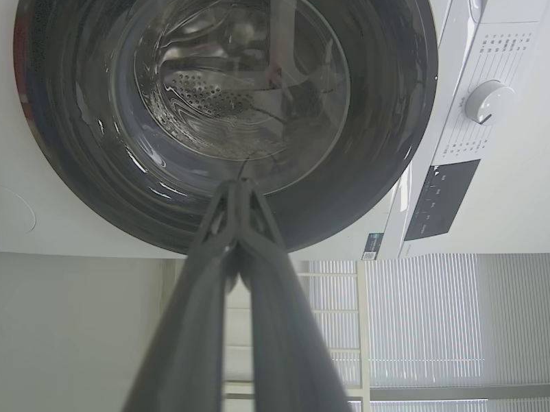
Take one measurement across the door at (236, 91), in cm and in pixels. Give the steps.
Actual size ≈ 48.6 cm
Endpoints: (18, 91), (434, 91)
Apparent size = 434 - 18 = 416 px
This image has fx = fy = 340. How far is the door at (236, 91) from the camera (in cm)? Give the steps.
Distance = focal length · actual size / apparent size = 340 · 48.6 / 416 = 39.7 cm
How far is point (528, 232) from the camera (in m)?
0.615
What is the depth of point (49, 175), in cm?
51.5
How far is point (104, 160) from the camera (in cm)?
45.1
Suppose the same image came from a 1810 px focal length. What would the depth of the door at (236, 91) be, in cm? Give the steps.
Distance = focal length · actual size / apparent size = 1810 · 48.6 / 416 = 211.5 cm
